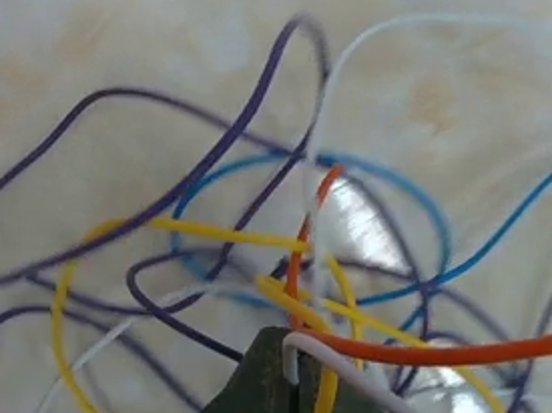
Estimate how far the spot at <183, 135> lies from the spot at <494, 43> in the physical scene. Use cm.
8.9 centimetres
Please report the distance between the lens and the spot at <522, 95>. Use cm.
21.3 centimetres
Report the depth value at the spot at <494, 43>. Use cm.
21.3 centimetres
